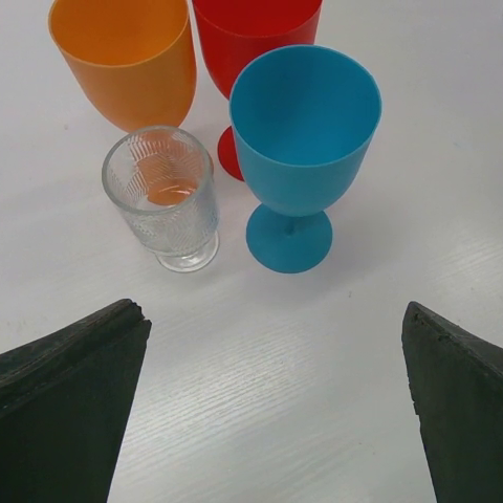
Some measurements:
5 in wide hole, the blue goblet pass or not
Write 1 for yes and 0 for no. -> 1
